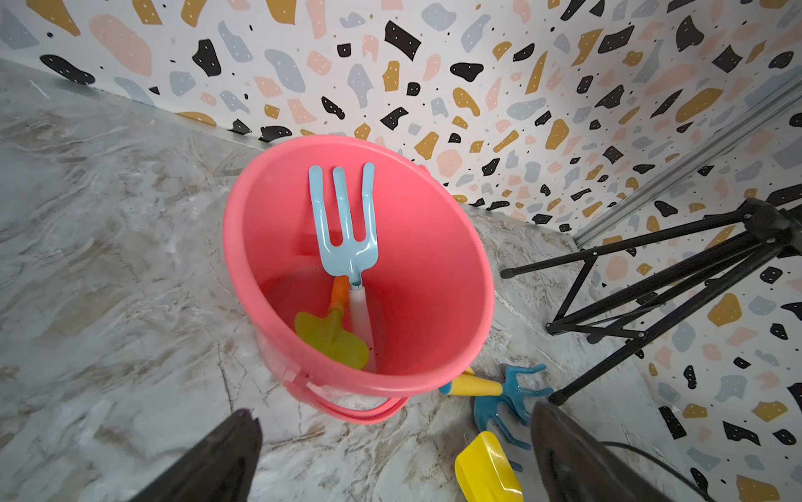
the yellow plastic scoop near (324, 333) lateral side relative to the gripper = left
the bucket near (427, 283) distance from fingertips (cm) = 21.9
the yellow plastic scoop near (324, 333) distance from viewpoint (cm) = 26.4
